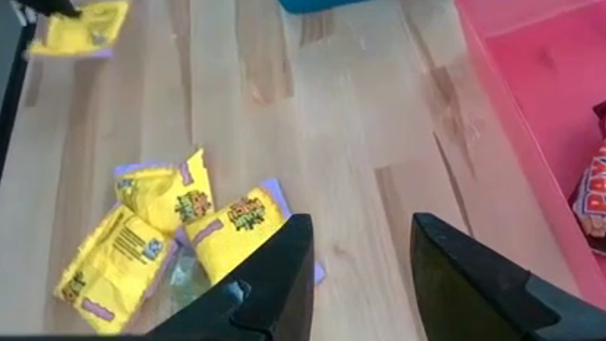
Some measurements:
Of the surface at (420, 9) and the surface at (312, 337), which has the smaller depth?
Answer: The surface at (312, 337).
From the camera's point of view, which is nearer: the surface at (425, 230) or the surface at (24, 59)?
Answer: The surface at (425, 230).
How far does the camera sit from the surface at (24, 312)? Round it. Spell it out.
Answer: Thirty-five centimetres.
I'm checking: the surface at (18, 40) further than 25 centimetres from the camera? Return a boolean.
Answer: True
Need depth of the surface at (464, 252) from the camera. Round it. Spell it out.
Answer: Eight centimetres.
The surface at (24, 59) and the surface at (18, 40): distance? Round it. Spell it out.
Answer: Four centimetres.
